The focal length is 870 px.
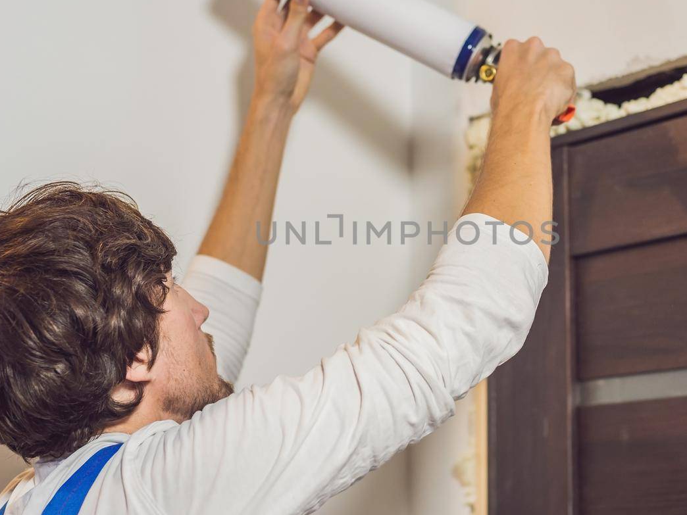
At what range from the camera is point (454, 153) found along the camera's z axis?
4.43ft

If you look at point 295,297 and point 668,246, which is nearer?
point 668,246

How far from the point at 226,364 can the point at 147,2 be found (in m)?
0.50

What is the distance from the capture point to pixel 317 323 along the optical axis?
129cm

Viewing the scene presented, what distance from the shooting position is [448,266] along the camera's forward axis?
73 centimetres

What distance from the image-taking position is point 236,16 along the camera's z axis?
1258 millimetres

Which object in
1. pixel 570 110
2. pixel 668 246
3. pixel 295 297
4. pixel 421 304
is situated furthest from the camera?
pixel 295 297

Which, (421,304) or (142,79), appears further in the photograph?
(142,79)

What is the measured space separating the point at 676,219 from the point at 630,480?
0.33 meters

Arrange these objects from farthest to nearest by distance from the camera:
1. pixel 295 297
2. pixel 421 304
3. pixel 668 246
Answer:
pixel 295 297 > pixel 668 246 > pixel 421 304

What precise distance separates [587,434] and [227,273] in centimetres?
51

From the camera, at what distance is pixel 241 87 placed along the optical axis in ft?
4.09

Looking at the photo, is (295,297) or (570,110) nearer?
(570,110)

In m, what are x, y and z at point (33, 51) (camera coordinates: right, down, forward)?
(-0.38, -0.25, 1.08)

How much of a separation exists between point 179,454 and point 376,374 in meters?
0.17

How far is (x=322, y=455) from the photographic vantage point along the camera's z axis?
68 cm

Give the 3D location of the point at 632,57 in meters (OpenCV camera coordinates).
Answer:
(0.38, -0.27, 1.13)

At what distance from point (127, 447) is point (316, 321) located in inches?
22.8

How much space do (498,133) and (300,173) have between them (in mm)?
528

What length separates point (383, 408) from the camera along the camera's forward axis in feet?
2.27

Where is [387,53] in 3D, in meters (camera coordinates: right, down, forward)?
(0.07, -0.33, 1.42)

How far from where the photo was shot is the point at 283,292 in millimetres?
1262

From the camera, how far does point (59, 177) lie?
107 cm
